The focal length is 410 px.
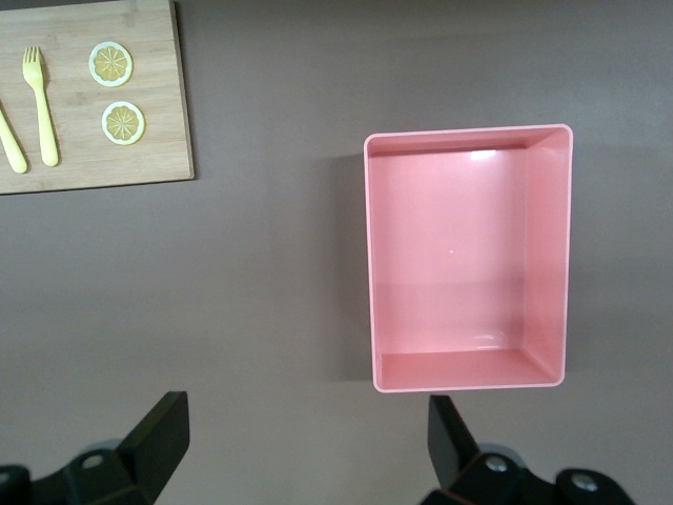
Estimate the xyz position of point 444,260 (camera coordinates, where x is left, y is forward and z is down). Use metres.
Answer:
(-0.153, 0.593, 0.009)

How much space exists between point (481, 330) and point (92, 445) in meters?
0.649

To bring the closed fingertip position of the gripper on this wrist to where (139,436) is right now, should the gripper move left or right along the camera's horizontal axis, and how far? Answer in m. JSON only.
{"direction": "left", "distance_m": 0.047}

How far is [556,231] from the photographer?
50.5 cm

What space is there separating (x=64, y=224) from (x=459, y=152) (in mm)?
588

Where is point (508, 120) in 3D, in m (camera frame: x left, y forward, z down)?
(-0.234, 0.559, -0.185)

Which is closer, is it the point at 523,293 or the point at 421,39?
the point at 421,39

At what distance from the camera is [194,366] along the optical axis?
631mm

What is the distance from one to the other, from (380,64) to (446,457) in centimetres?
53.8

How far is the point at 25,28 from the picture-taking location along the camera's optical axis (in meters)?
0.552

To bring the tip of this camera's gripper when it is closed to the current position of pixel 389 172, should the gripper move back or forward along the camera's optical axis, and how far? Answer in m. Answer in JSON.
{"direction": "forward", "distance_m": 0.412}

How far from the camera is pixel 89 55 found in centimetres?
55.5

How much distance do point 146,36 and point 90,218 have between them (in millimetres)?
271

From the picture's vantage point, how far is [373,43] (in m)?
0.550

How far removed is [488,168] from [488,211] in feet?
0.199

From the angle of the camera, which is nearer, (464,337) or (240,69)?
(240,69)

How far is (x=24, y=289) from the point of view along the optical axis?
0.621 metres

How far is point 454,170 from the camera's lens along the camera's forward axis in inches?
22.54

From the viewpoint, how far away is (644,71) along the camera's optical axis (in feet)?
1.778

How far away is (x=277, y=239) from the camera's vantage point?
23.47 inches

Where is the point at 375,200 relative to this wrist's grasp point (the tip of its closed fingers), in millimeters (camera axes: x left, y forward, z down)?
(-63, 420, -137)

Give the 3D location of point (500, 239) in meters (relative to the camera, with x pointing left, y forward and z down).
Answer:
(-0.232, 0.585, -0.021)

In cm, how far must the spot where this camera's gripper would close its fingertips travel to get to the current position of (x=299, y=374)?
48.2

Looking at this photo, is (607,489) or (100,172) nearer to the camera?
(607,489)

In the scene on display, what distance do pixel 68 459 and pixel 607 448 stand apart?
33.94 inches
